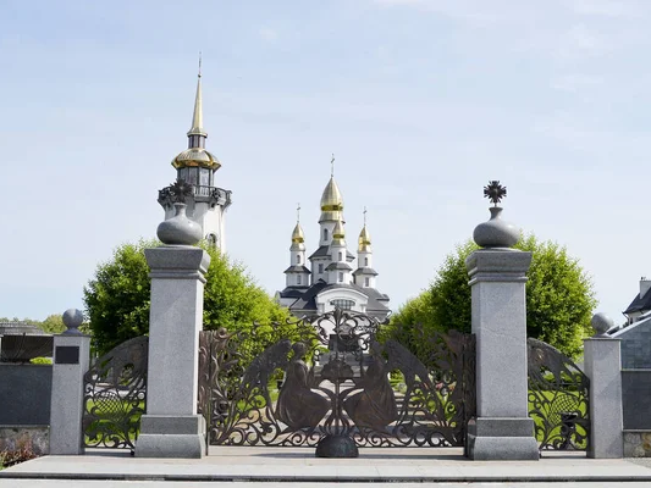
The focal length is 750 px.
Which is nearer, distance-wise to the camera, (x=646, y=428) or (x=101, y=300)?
(x=646, y=428)

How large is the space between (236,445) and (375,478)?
3.14 meters

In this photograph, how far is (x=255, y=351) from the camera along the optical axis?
1226 cm

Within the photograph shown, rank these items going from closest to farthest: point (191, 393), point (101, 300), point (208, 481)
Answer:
point (208, 481)
point (191, 393)
point (101, 300)

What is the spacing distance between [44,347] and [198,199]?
56.7 meters

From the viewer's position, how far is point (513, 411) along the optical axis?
1110 cm

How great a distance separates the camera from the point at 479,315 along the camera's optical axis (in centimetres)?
1137

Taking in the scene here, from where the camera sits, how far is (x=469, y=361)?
11.6 m

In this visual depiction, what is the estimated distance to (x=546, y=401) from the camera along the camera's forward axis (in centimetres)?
1142

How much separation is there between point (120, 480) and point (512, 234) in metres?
6.58

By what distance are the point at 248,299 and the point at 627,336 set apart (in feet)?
56.1

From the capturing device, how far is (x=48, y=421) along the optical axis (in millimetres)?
11709

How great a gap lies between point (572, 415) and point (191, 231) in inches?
257

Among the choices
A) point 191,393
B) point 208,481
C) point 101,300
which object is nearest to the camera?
point 208,481

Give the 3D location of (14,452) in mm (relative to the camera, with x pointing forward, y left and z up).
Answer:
(11378, 4678, -3128)

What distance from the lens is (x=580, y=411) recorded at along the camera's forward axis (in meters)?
11.5

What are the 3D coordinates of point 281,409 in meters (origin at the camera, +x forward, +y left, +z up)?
(11.70, 0.68, -2.57)

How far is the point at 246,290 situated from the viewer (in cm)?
3542

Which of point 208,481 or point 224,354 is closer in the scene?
point 208,481

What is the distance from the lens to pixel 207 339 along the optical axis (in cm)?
1166

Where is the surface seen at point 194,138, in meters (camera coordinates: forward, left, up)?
(79.36, 13.73, 11.10)

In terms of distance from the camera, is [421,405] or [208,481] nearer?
[208,481]

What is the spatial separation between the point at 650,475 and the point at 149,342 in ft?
23.5
